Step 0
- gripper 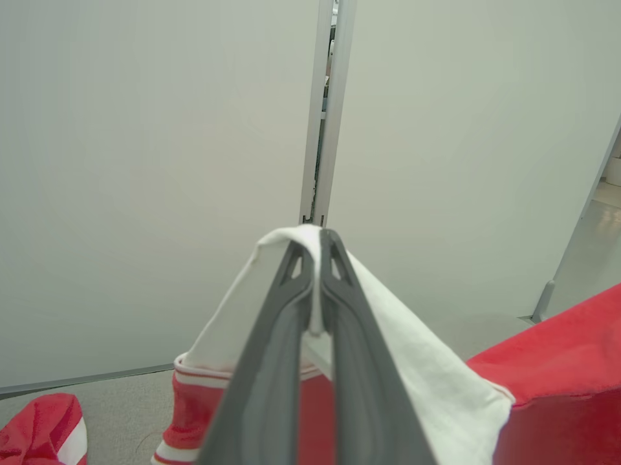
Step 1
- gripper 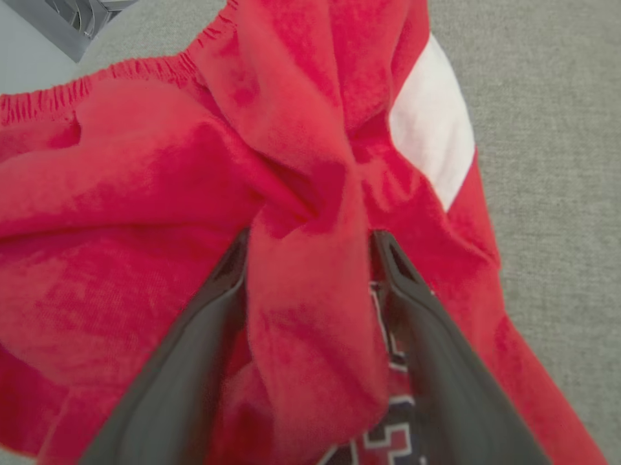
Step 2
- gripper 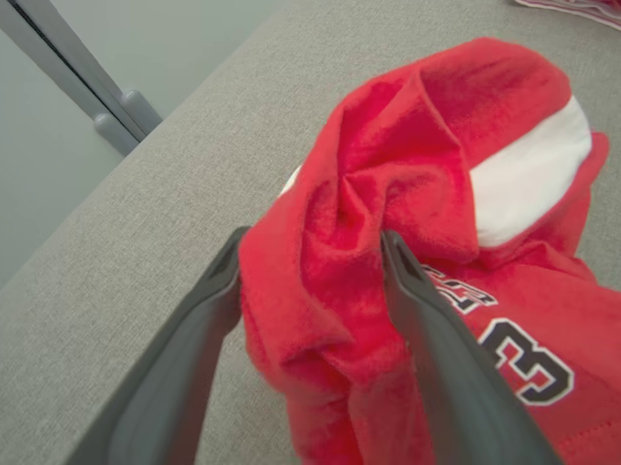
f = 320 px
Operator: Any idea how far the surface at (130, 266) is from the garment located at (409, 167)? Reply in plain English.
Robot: Just about 8.3 inches.
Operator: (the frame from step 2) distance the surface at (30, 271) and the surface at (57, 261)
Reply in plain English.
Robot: My estimate is 1.2 inches.
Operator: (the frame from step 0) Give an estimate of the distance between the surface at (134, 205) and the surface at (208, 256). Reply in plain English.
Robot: About 7.9 inches, straight-line.
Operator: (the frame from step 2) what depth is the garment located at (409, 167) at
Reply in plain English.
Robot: Somewhere near 4.1 inches.
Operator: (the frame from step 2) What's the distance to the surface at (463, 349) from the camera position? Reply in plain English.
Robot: Approximately 2.6 inches.
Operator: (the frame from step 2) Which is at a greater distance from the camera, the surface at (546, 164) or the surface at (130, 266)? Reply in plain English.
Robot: My answer is the surface at (130, 266).
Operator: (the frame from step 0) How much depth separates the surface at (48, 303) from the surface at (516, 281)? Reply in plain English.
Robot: It's 18.0 inches farther away.
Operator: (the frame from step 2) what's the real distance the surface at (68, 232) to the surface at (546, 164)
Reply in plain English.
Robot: 13.4 inches or so.
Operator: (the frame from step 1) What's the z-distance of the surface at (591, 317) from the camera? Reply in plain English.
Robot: The surface at (591, 317) sits about 3.7 inches away.
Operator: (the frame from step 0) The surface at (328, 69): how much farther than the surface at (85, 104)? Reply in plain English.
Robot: Something like 5.4 inches.
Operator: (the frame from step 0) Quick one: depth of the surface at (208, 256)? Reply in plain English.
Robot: Around 30.4 inches.
